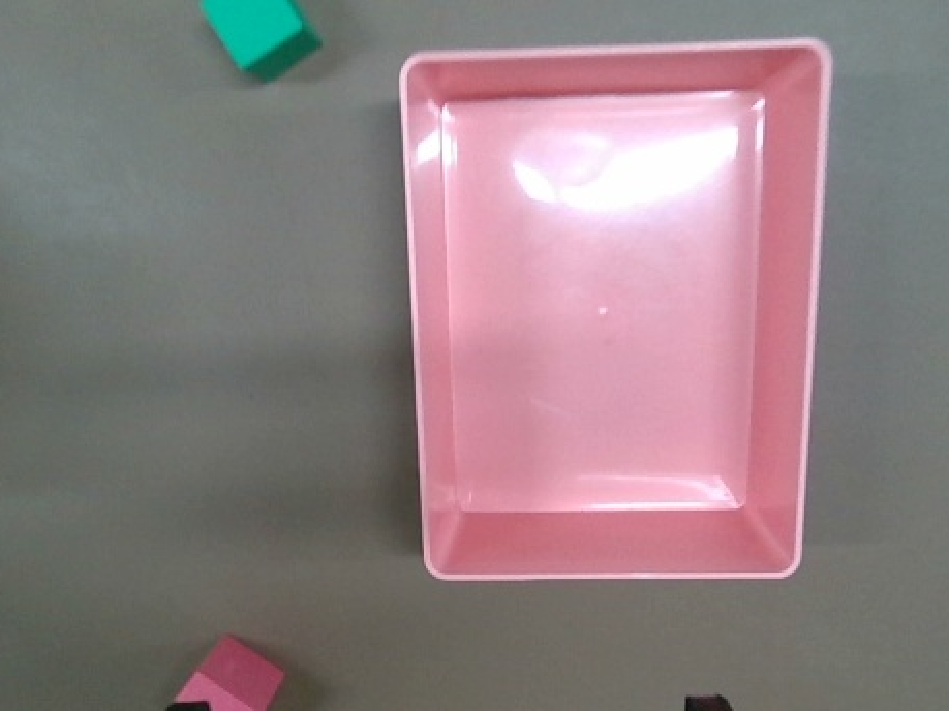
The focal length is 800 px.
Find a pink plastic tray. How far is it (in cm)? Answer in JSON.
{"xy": [615, 201], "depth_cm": 55.3}
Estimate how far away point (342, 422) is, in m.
0.605
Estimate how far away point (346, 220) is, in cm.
56.8
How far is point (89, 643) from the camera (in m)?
0.666
